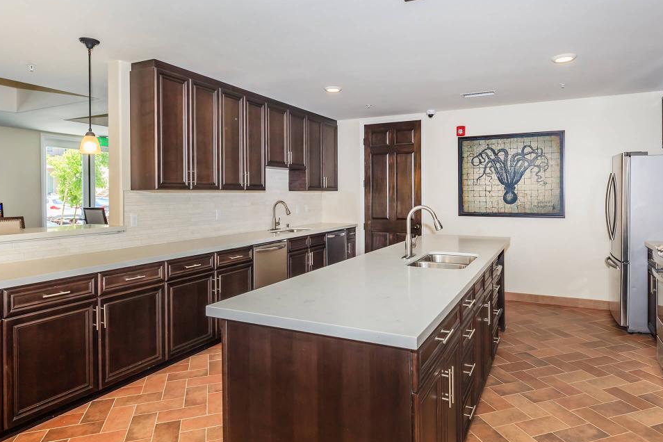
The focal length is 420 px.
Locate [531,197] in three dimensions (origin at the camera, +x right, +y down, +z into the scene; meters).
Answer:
(2.41, -0.29, 4.91)

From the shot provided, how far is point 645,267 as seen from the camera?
366 centimetres

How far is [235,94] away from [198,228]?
139 centimetres

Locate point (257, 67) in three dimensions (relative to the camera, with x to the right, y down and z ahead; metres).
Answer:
(-0.62, -1.32, 3.71)

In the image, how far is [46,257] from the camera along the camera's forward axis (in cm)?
319

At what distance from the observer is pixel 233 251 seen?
3.93 metres

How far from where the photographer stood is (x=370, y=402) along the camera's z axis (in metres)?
1.40

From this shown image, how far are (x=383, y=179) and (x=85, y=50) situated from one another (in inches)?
144

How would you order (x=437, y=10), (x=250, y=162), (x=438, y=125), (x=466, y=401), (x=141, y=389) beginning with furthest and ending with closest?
(x=438, y=125)
(x=250, y=162)
(x=141, y=389)
(x=437, y=10)
(x=466, y=401)

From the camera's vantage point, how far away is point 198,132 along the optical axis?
388 cm

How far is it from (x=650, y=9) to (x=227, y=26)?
8.61 feet

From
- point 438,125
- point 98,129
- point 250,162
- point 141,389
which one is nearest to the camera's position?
point 141,389

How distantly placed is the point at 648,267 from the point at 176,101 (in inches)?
173

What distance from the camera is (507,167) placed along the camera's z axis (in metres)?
5.04

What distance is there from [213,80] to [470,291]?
3.10 meters

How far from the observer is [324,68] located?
3.72 m

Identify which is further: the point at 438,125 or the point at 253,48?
the point at 438,125

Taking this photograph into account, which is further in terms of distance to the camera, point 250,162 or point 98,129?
point 98,129

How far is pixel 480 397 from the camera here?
2638mm

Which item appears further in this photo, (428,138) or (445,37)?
(428,138)

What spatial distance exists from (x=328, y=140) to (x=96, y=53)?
10.3 feet

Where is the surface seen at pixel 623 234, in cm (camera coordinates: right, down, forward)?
(272, 13, 373)

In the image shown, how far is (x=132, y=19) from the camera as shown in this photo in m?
2.74
